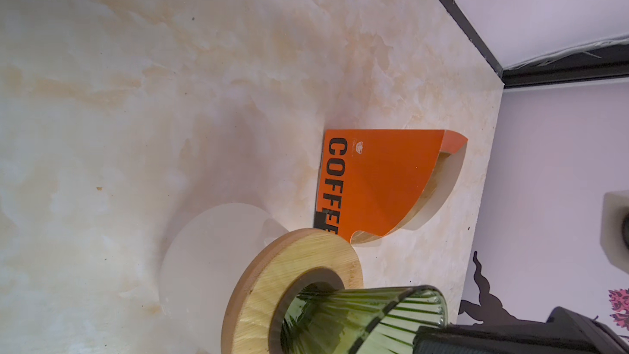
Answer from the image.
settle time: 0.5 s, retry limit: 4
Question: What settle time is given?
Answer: 0.5 s

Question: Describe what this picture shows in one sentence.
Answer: A wrist-camera view of a marbled, cream-coloured surface with an orange COFFEE holder, a ribbed green glass-like piece in a wooden ring, and a pale wall to the right.

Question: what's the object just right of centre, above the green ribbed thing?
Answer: It's an orange holder with COFFEE printed on it in dark letters.

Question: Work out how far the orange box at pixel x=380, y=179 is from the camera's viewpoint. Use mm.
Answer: About 239 millimeters.

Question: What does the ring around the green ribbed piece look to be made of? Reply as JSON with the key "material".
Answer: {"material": "wood"}

